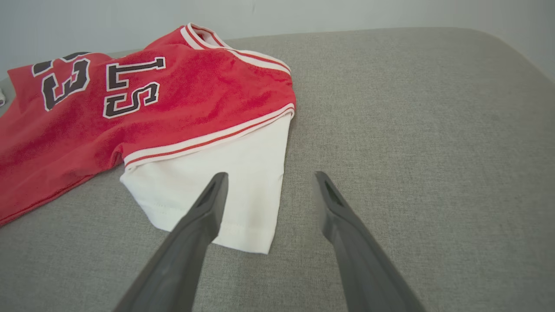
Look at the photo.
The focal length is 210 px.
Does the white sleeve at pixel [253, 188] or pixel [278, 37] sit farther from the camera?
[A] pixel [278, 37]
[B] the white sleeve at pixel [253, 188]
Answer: A
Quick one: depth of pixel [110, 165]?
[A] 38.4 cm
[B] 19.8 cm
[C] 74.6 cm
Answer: B
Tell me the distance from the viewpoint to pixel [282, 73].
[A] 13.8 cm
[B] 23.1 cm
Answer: B
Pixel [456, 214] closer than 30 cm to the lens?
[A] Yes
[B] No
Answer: A
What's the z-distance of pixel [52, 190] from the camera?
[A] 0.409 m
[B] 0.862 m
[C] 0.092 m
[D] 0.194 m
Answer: D
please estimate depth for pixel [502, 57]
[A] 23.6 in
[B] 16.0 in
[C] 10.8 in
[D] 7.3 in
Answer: C
